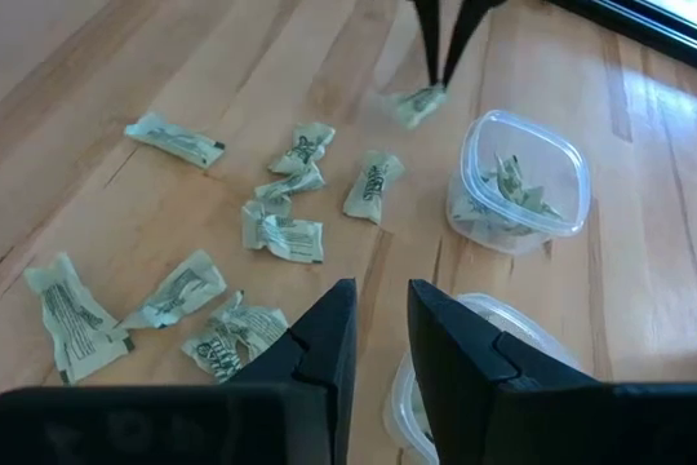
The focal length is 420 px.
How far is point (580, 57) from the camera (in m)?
0.470
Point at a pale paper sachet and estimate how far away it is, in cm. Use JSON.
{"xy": [90, 342], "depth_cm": 20.5}
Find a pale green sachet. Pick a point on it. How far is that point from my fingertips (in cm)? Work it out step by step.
Where the fingertips would meet: pixel (392, 302), depth ≈ 10.9 cm
Pale green sachet: pixel (191, 284), depth ≈ 22.6 cm
Forward = object depth - fingertip depth = 22.6 - 10.9 = 11.7 cm
Right of the fingertips ≈ -9.7 cm
Down from the fingertips ≈ 1.1 cm
Total distance = √(forward² + right² + down²) = √(11.7² + (-9.7)² + 1.1²) = 15.2 cm
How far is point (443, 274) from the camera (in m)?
0.283
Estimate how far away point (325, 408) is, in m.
0.057
